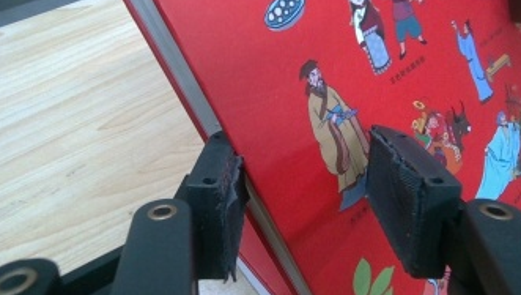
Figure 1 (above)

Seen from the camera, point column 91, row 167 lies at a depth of 25 centimeters.
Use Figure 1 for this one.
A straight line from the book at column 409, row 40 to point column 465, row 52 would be 4 centimeters long.
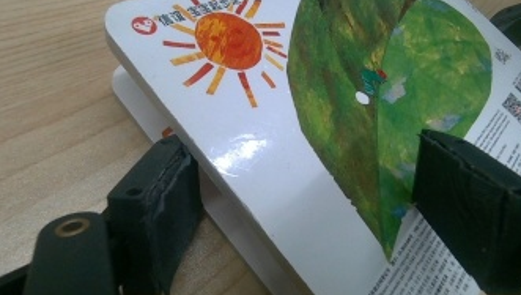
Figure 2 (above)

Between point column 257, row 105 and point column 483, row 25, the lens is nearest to point column 257, row 105.
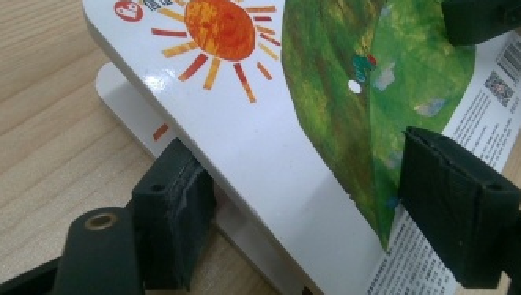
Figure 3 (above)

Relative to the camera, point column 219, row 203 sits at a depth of 10 centimeters.
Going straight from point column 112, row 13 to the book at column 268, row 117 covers 4 centimeters.
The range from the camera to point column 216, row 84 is 8 centimeters.
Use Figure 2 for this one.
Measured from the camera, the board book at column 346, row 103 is 10 centimeters away.
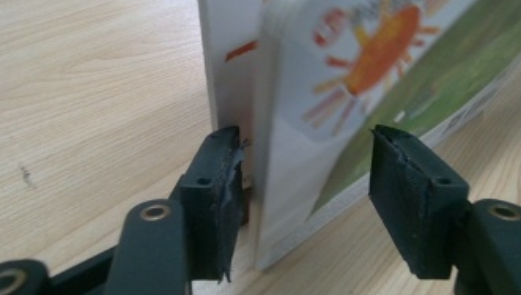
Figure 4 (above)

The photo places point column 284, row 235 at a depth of 14 centimeters.
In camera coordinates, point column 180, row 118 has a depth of 20 centimeters.
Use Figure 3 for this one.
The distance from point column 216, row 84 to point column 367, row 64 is 5 centimeters.
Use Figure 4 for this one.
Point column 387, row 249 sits 16 centimeters from the camera.
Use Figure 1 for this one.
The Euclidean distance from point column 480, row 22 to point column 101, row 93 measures 28 centimeters.
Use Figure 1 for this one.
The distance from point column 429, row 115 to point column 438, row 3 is 4 centimeters.
